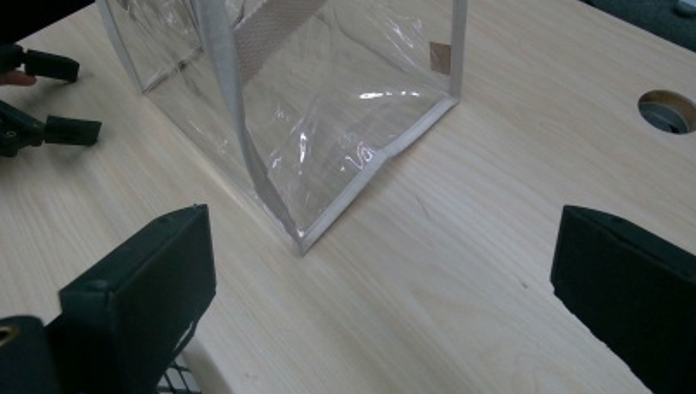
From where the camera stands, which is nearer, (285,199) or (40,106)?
(285,199)

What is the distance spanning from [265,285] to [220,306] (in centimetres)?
3.4

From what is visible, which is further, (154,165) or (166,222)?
(154,165)

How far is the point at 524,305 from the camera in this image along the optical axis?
0.254 m

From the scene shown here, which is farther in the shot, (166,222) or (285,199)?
(285,199)

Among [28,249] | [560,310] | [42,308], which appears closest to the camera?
[560,310]

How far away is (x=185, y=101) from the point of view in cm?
36.5

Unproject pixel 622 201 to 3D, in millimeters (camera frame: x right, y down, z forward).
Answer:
(211, 3, 286)

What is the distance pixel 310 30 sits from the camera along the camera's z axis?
1.312ft

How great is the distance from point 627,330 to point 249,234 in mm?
256

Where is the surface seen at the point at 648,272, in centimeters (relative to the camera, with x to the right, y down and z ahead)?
(5.4, 1.4, 6.7)

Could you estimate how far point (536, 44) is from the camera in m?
0.371

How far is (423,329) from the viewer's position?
0.251 meters

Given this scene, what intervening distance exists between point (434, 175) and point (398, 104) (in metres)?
0.081

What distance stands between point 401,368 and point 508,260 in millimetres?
108

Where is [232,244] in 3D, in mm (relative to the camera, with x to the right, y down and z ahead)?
(-89, 36, 289)

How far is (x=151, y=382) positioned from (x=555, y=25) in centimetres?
45.4

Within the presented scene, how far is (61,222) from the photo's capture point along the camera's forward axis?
30.9cm

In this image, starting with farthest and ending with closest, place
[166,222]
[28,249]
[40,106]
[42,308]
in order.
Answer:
1. [40,106]
2. [28,249]
3. [42,308]
4. [166,222]

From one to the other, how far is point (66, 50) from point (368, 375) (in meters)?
0.460

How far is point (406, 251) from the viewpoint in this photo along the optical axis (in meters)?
0.277

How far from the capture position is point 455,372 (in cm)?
23.8

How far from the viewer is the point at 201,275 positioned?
8.2 cm
